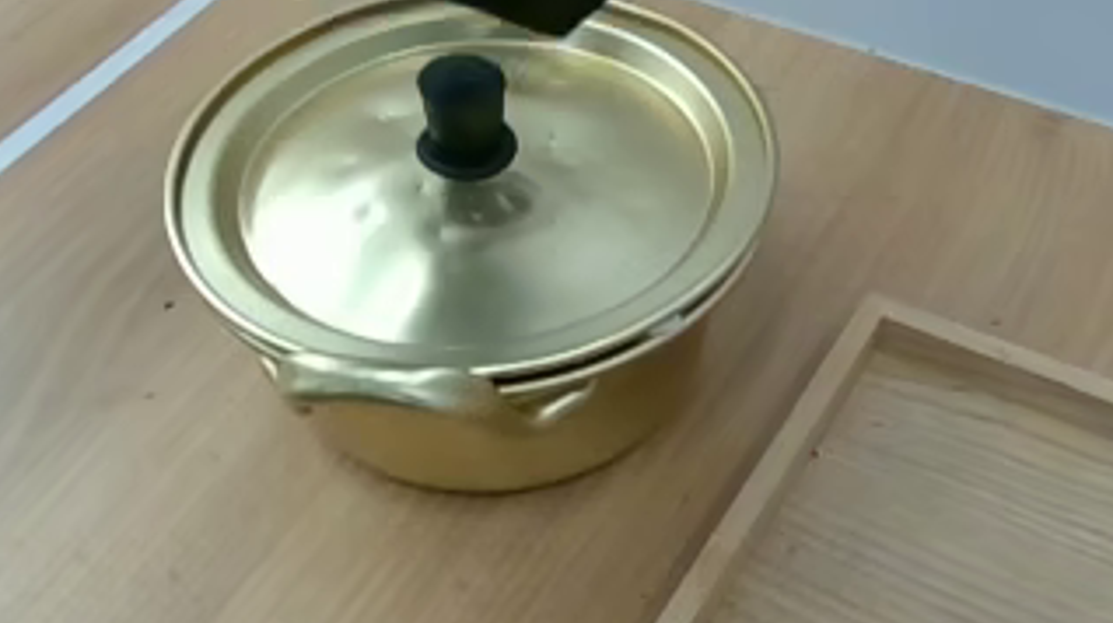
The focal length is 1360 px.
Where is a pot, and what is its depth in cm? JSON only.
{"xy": [470, 229], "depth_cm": 36.1}
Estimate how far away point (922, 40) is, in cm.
52.2
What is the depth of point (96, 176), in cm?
48.9
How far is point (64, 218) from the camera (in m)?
0.475
